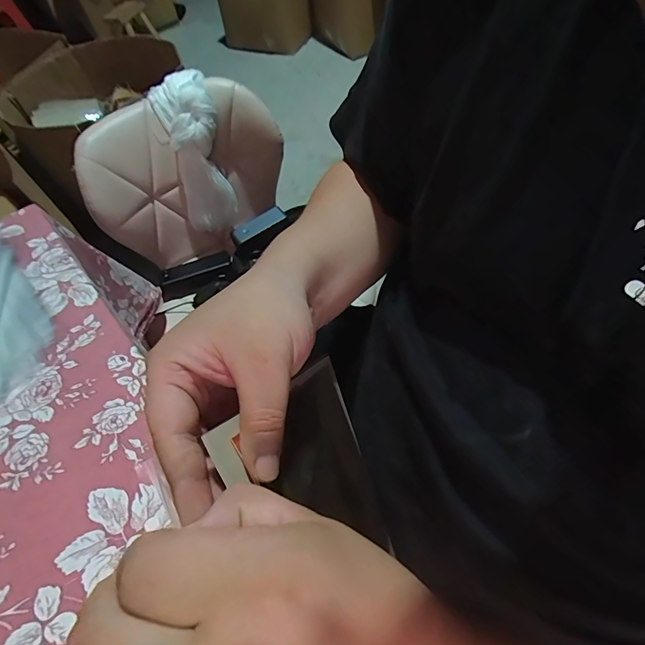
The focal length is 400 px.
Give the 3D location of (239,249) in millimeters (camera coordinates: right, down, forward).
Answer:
(-185, -163, 894)

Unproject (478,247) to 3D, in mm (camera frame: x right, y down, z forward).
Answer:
(93, -45, 240)

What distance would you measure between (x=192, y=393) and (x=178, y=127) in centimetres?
69.9

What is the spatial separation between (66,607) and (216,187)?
0.73 metres

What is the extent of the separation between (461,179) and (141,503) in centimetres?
32.0

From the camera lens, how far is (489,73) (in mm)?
211

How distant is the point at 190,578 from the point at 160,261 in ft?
2.75

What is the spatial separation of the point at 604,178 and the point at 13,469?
0.45 metres

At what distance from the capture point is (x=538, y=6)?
187 mm

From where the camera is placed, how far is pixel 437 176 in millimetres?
248

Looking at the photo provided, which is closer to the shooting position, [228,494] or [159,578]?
[159,578]

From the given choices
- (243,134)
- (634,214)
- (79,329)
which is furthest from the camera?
(243,134)

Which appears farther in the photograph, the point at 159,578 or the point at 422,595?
the point at 422,595

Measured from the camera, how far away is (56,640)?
10.37 inches

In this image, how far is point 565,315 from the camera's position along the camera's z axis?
212 mm

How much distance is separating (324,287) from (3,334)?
1.095ft

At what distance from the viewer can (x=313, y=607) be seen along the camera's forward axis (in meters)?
0.12

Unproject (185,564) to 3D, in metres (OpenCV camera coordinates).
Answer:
(-0.044, 0.077, 0.128)

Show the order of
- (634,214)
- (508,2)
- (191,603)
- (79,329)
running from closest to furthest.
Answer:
(191,603) < (634,214) < (508,2) < (79,329)

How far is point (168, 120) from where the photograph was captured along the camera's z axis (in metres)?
0.77

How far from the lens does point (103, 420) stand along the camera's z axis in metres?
0.34

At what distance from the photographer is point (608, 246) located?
18.6 centimetres

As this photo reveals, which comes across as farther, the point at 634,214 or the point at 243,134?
the point at 243,134
